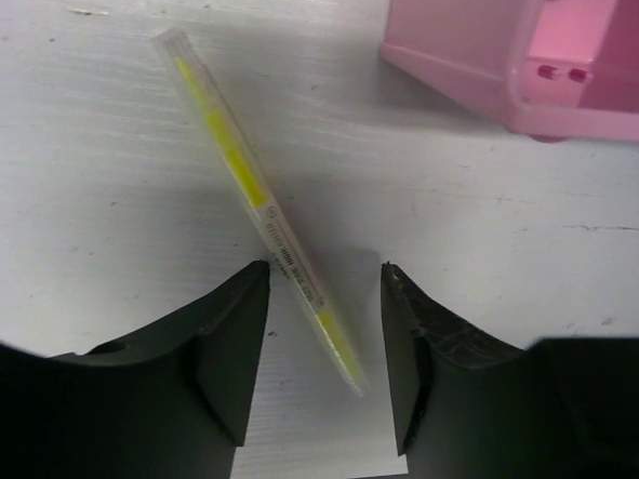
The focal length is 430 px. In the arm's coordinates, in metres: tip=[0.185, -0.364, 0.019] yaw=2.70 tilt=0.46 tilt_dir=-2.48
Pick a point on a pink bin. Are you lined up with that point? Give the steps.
Pink bin: pixel (476, 57)
Where the gripper would land: (319, 261)
Offset right in the image ≈ 0.017 m
Offset up in the image ≈ 0.076 m
Image right, in the arm's axes = (cos(yaw), sin(yaw)) = (cos(2.70), sin(2.70)) = (-0.904, 0.427)
Image up, in the arm's axes = (-sin(yaw), cos(yaw)) = (-0.427, -0.904)
Move = offset right * image right + offset up * image up = 0.017 * (-0.904, 0.427) + 0.076 * (-0.427, -0.904) = (-0.048, -0.061) m
Target = tip + move = (0.185, -0.364) + (-0.048, -0.061) = (0.137, -0.425) m
Length of the move = sqrt((-0.048)^2 + (-0.061)^2) = 0.078 m
Lined up (within 0.02 m)? 0.078 >= 0.02, so no
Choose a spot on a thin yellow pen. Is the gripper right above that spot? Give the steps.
Thin yellow pen: pixel (243, 176)
Where the gripper would land: (319, 261)
Offset right in the image ≈ -0.024 m
Offset up in the image ≈ 0.036 m
Image right, in the arm's axes = (cos(yaw), sin(yaw)) = (cos(2.70), sin(2.70)) = (-0.904, 0.427)
Image up, in the arm's axes = (-sin(yaw), cos(yaw)) = (-0.427, -0.904)
Move = offset right * image right + offset up * image up = -0.024 * (-0.904, 0.427) + 0.036 * (-0.427, -0.904) = (0.006, -0.043) m
Target = tip + move = (0.185, -0.364) + (0.006, -0.043) = (0.191, -0.407) m
Length of the move = sqrt(0.006^2 + (-0.043)^2) = 0.043 m
Lined up (within 0.02 m)? 0.043 >= 0.02, so no
